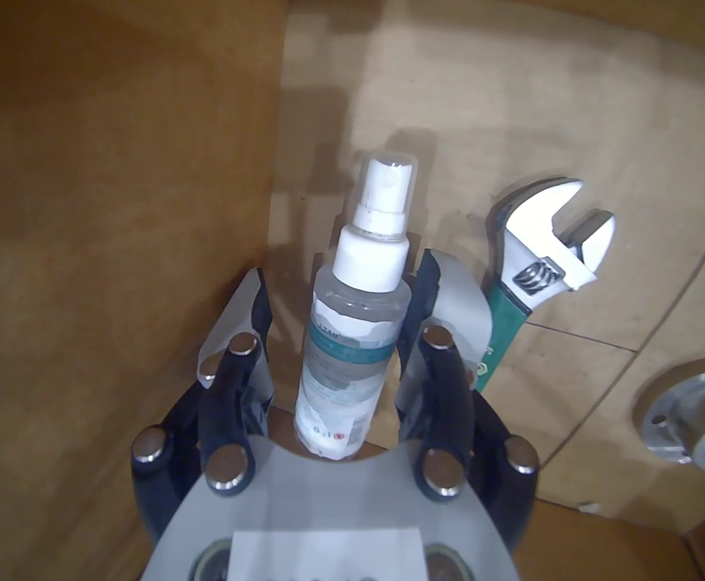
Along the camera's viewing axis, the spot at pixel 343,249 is ten centimetres out.
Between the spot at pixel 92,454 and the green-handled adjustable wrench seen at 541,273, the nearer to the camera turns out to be the spot at pixel 92,454.
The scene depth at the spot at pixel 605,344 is twelve centimetres.
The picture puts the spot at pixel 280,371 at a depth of eighteen centimetres.
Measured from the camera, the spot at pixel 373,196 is nine centimetres away.
